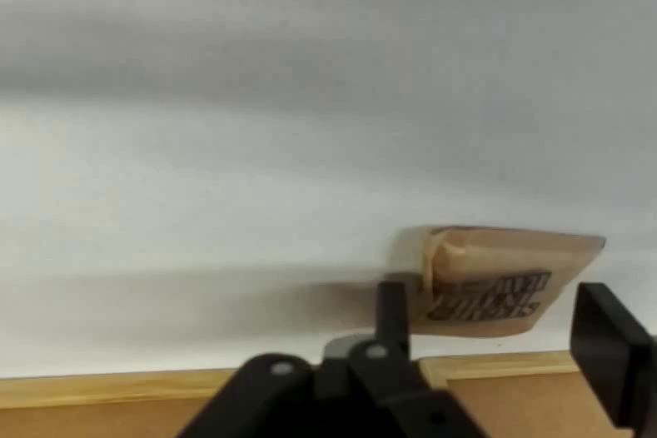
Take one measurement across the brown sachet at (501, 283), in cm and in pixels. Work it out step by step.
Actual size ≈ 4.9 cm
Endpoints: (404, 277), (565, 287)
Apparent size = sqrt((565 - 404)^2 + (287 - 277)^2) = 161 px
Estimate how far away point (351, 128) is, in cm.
12.8
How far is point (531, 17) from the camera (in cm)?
11.5
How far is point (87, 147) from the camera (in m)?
0.120
